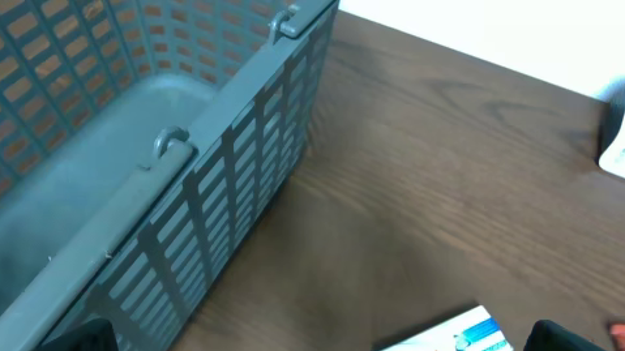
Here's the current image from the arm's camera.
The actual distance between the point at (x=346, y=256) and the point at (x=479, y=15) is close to 17 in.
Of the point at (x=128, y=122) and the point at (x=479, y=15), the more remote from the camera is the point at (x=479, y=15).
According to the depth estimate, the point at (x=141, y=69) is 21 in from the camera.
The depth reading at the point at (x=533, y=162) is 22 in.
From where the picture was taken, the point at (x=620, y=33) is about 22 in away.
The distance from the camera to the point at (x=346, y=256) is 18 in.
